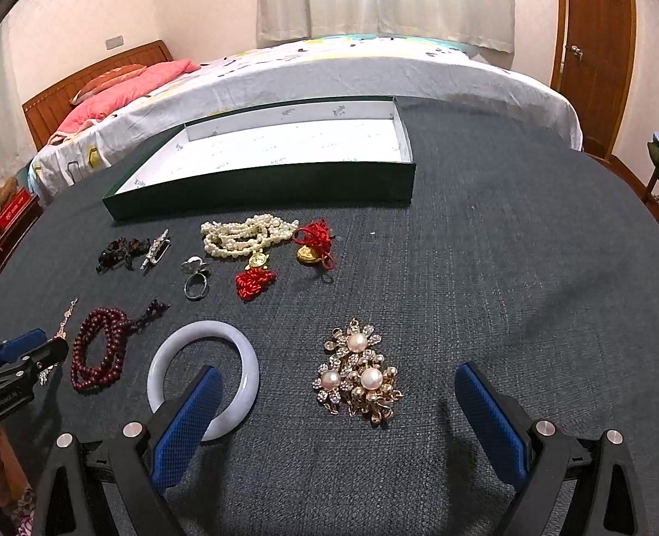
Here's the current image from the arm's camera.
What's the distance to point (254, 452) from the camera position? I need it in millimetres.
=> approx. 110 millimetres
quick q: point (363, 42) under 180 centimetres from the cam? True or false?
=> true
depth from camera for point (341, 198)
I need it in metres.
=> approx. 0.228 metres
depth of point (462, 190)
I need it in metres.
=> approx. 0.232 metres
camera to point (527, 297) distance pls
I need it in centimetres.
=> approx. 14.9 centimetres
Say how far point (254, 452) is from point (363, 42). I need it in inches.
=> approx. 62.1 inches
